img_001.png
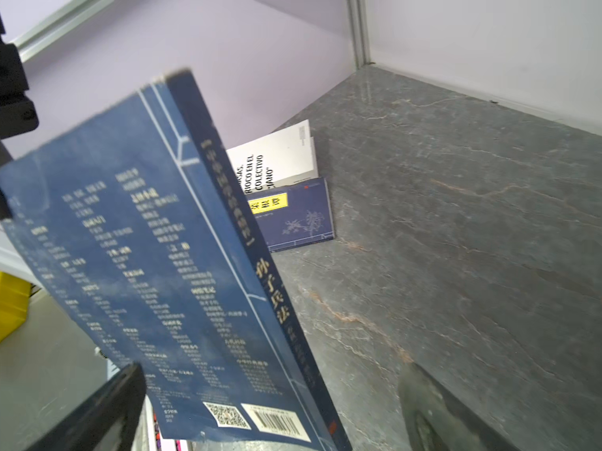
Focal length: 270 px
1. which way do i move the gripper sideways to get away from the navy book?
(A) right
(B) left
(A)
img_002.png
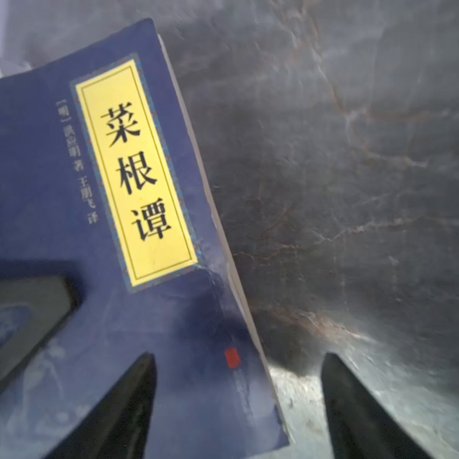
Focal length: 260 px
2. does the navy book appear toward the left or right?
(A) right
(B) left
(B)
